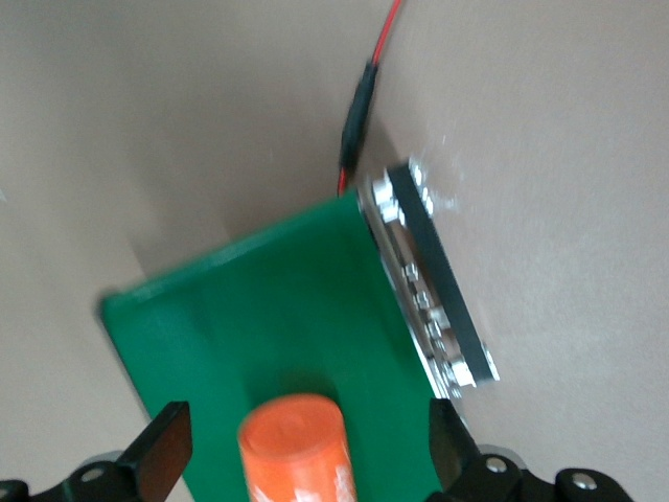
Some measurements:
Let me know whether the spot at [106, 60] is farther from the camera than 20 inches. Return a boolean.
False
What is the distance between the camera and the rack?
I don't see the rack anywhere in the frame.
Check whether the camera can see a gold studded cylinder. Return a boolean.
False
